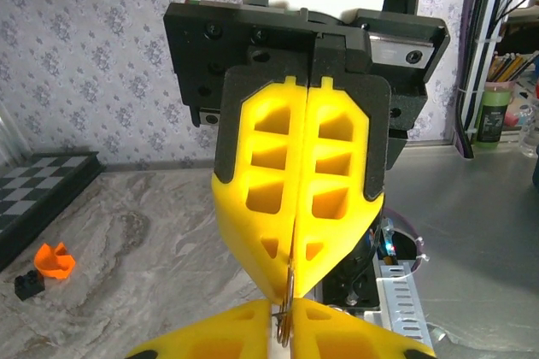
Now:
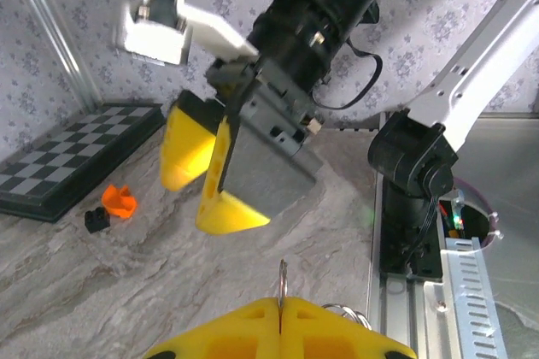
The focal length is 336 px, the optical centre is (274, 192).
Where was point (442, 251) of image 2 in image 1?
[378, 279]
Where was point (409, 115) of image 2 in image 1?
moved
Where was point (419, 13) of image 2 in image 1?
hidden
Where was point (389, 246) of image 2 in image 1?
[330, 280]
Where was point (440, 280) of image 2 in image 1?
[378, 308]
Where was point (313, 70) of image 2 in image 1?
moved
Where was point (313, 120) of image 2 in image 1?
moved
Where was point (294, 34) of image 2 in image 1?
moved
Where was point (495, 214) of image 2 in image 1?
[420, 238]
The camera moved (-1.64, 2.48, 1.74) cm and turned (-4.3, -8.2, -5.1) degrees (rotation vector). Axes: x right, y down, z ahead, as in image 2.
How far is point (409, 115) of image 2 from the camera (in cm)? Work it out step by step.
Same point in image 1: it moved, so can't triangulate
Depth by eye ≈ 36.7 cm
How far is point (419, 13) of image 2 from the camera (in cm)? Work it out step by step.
Same point in image 1: hidden, so can't triangulate
Depth by eye ≈ 57.1 cm
